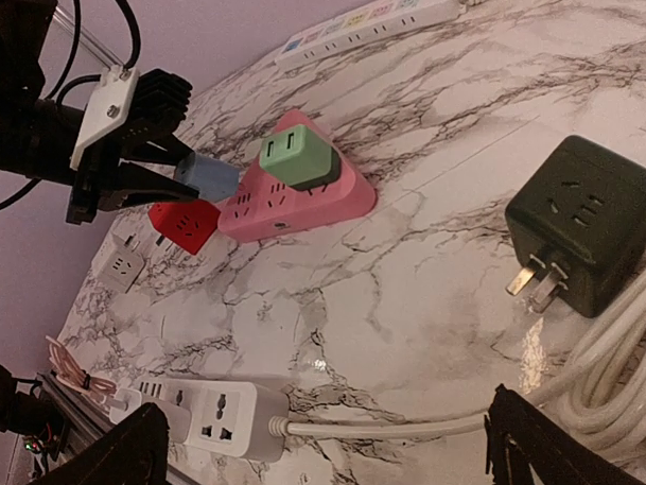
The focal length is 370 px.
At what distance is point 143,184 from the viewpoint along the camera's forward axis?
9.37 inches

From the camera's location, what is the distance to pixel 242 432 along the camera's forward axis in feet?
0.634

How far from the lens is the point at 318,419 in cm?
20.5

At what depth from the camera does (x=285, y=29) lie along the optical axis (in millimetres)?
644

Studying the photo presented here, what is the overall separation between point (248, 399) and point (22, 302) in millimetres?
688

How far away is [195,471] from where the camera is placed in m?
0.231

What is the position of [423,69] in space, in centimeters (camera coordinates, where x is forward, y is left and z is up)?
(33.8, -10.4, 17.7)

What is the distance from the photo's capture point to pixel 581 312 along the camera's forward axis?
0.477ft

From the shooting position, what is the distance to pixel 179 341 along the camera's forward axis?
1.079 ft

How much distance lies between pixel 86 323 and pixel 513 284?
610 millimetres

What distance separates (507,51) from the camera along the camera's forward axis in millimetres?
282

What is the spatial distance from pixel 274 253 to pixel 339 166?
0.332 feet

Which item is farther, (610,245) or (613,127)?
(613,127)

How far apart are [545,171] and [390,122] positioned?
0.651 feet

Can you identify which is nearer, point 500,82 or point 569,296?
point 569,296

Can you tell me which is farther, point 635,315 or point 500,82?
point 500,82

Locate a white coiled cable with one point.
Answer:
(625,373)

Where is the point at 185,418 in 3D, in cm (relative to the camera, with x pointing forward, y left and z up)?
(21.9, 9.4, -12.1)
